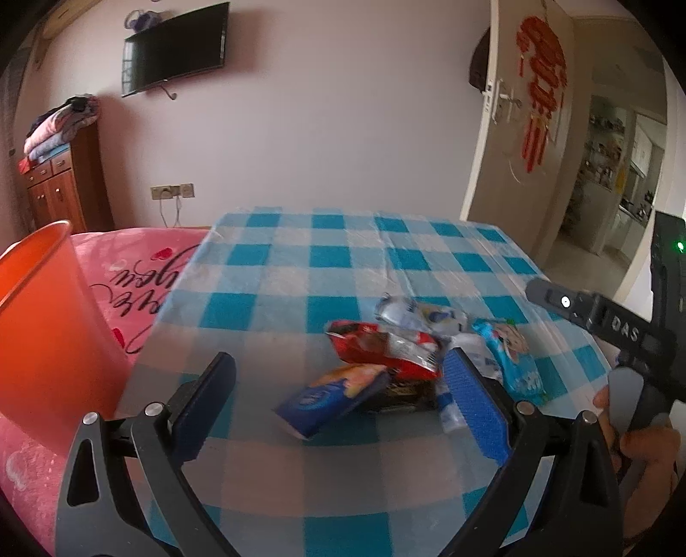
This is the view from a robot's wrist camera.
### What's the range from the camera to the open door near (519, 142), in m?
0.901 metres

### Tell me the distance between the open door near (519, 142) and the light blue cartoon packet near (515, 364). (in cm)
123.5 centimetres

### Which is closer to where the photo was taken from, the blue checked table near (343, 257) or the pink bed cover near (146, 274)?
the blue checked table

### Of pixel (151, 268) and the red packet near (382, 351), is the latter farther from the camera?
no

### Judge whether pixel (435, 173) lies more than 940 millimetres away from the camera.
yes

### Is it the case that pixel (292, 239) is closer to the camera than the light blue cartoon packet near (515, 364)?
no

